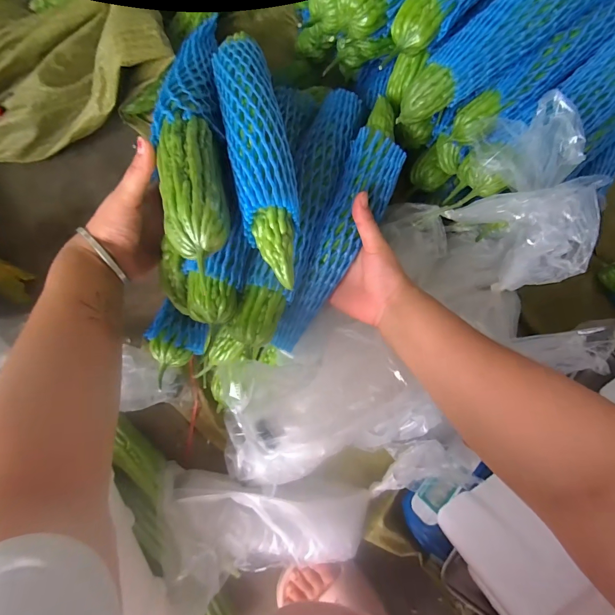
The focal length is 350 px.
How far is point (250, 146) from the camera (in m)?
0.291
